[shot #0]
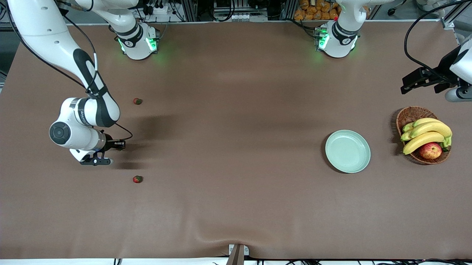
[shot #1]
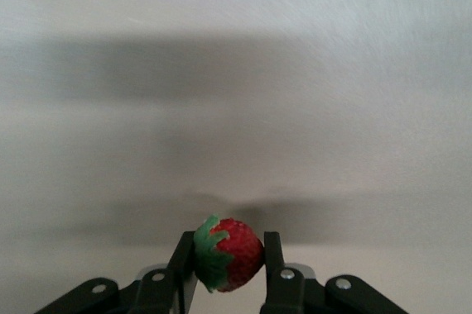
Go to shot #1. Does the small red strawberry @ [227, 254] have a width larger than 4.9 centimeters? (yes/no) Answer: no
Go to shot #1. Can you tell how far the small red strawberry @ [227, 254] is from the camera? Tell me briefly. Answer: Around 13.1 centimeters.
